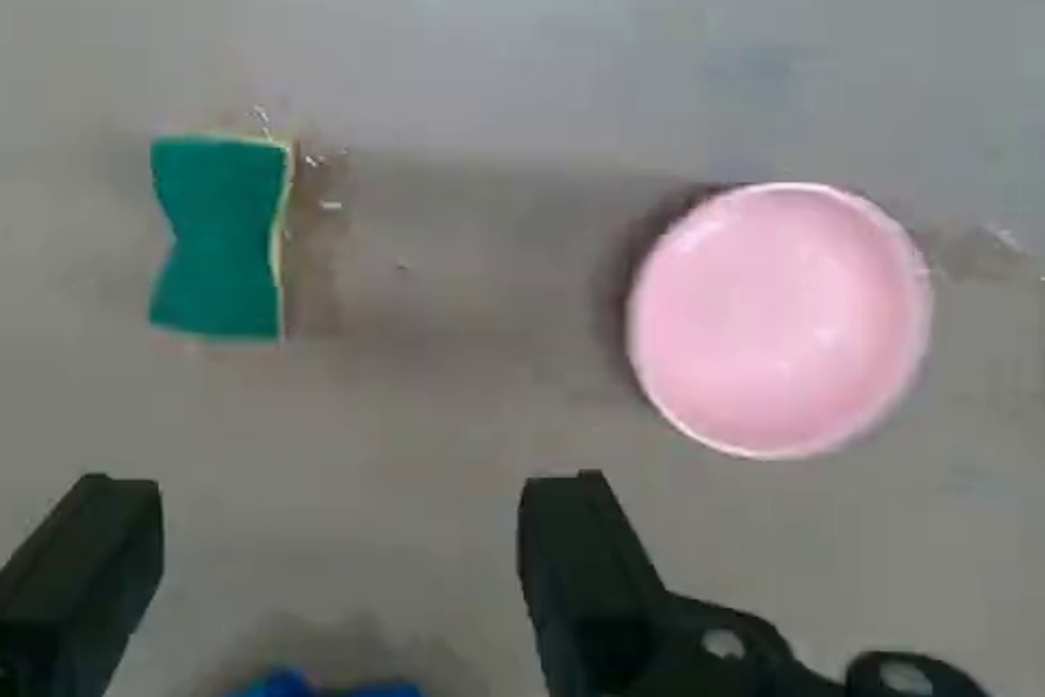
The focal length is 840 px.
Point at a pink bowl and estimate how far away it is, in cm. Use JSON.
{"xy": [781, 320], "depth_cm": 42.8}
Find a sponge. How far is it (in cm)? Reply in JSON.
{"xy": [220, 237], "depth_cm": 42.0}
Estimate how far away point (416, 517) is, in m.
0.475
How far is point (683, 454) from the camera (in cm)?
46.2
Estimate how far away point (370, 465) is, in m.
0.470
